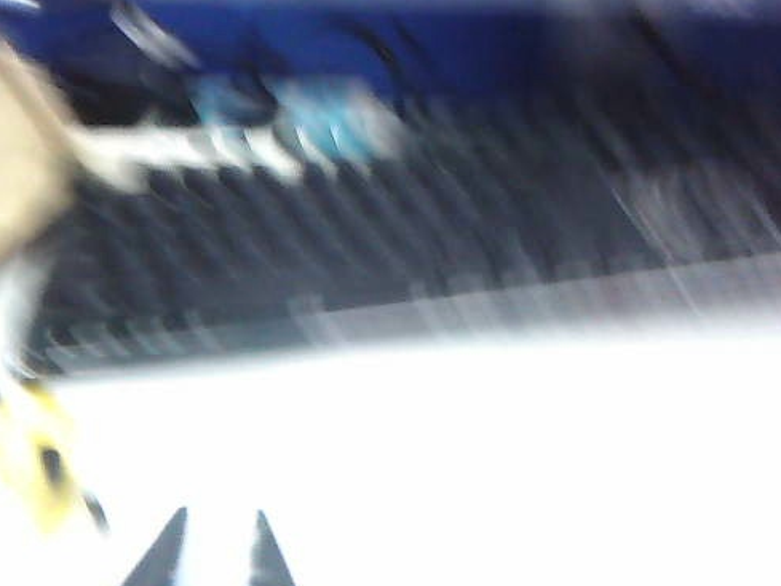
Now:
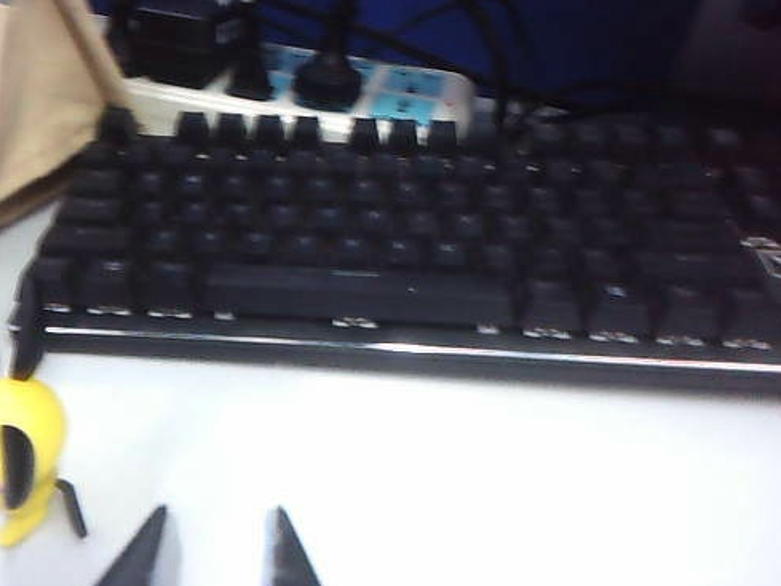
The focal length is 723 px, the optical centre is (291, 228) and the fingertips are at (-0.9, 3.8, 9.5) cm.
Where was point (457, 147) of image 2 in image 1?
[374, 154]
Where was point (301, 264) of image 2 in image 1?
[267, 282]
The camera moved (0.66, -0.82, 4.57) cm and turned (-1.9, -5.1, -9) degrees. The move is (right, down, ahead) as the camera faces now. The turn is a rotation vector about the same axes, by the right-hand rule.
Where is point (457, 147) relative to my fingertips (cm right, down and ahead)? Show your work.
Match in image 1: (374, 154)
Lens distortion: small
With the camera's turn undone = (374, 154) rotated by (1.9, 5.1, 9) degrees = (453, 148)
Disparity in x = 453 - 457 = -4 px, too small to triangulate
Estimated depth ~ 33.8 cm
Right of the camera = (x - centre x) * depth / focal length = (457 - 291) * 33.8 / 723 = 7.8 cm
Down from the camera = (y - centre y) * depth / focal length = (147 - 228) * 33.8 / 723 = -3.8 cm
Offset = (right, down, depth) - fingertips = (7.8, -3.8, 33.8) - (-0.9, 3.8, 9.5) = (8.7, -7.6, 24.3) cm
Between the fingers? no
